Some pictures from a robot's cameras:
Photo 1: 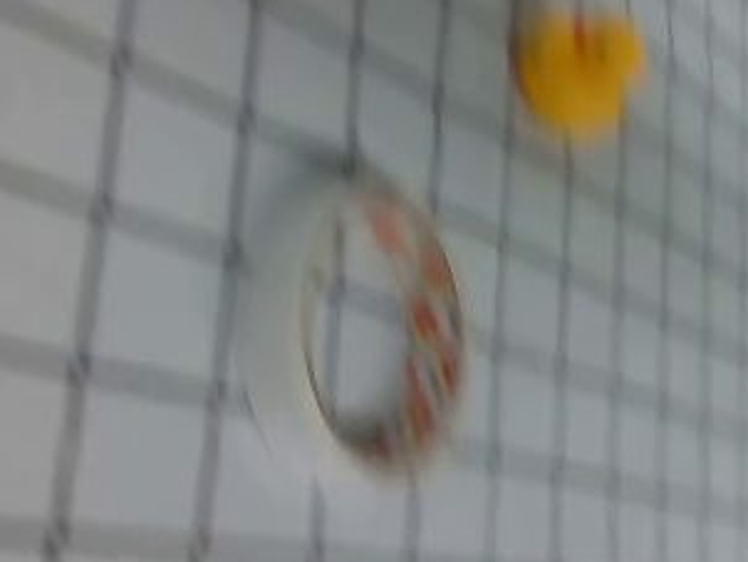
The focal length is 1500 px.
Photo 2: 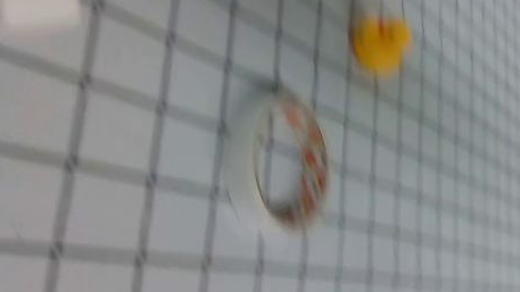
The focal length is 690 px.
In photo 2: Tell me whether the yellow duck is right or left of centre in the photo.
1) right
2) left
1

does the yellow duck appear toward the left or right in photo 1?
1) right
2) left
1

